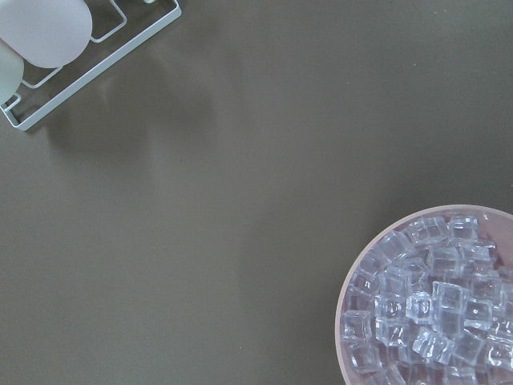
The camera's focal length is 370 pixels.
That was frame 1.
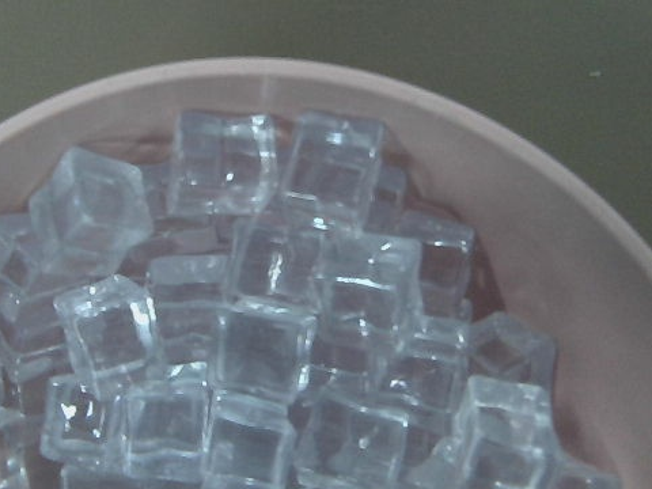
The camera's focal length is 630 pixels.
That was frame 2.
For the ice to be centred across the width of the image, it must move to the right.
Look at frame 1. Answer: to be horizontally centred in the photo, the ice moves left.
